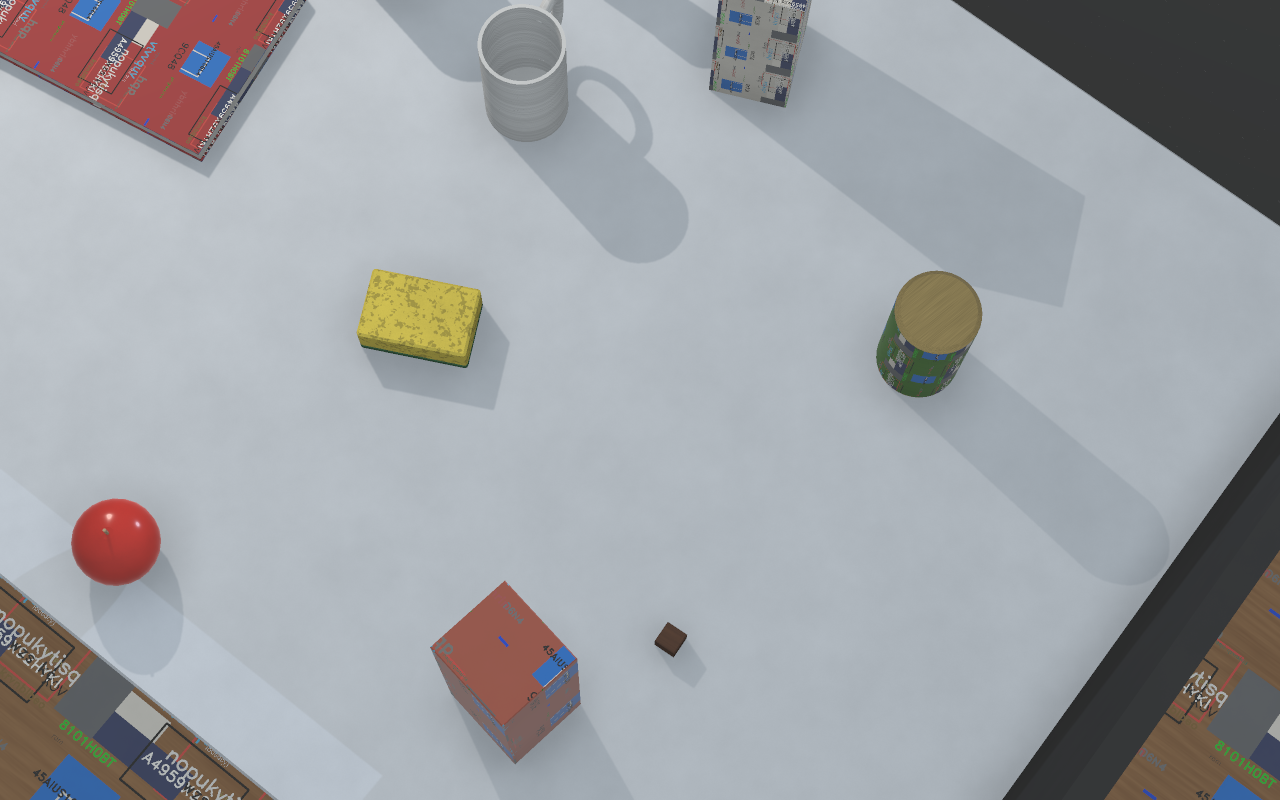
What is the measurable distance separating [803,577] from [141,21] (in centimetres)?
71.3

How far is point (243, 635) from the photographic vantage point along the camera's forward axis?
1646 mm

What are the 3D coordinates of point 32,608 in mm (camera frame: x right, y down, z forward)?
(-641, 220, 2258)

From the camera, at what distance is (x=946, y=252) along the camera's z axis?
1744 mm

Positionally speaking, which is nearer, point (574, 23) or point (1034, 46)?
point (574, 23)

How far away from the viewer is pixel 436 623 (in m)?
1.65

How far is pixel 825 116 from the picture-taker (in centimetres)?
177.6

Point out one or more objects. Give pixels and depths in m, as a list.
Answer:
- sponge [420, 318]: 1.686 m
- block [670, 639]: 1.632 m

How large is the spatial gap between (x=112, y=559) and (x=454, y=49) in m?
0.51

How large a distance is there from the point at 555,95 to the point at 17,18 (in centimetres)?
45.9

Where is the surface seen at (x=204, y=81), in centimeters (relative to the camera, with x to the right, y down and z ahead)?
(-35.8, -26.2, 175.9)

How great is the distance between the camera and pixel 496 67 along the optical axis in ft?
5.76

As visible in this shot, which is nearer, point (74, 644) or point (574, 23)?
point (574, 23)

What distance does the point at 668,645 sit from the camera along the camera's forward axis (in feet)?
5.35

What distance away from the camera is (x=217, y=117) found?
1.75 m

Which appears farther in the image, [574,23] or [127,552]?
[574,23]

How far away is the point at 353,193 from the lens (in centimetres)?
175.0

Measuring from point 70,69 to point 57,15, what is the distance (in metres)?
0.05
